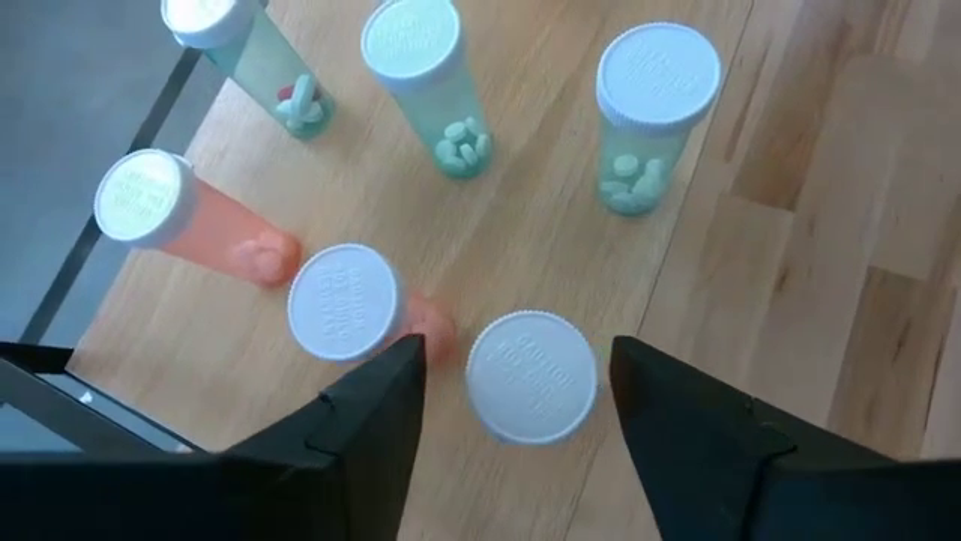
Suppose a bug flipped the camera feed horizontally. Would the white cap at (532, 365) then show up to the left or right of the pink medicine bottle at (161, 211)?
left
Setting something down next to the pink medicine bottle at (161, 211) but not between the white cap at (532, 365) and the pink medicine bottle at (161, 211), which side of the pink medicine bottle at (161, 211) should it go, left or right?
left
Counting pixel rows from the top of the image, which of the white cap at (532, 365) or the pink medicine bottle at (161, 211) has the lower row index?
the pink medicine bottle
